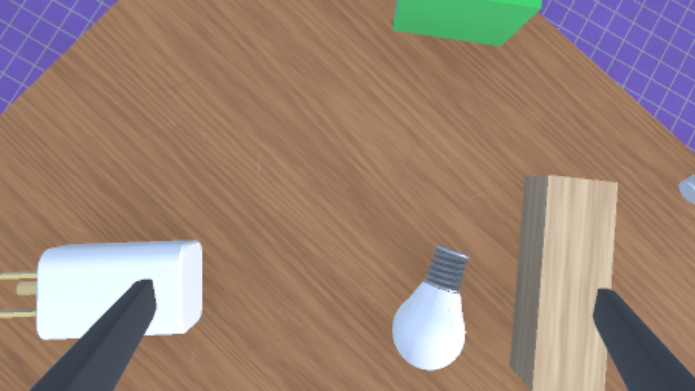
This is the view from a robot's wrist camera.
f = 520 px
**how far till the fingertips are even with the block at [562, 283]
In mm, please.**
82 mm

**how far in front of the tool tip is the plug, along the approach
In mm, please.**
73 mm

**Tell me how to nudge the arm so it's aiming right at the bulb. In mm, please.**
Right: 20 mm / down: 66 mm

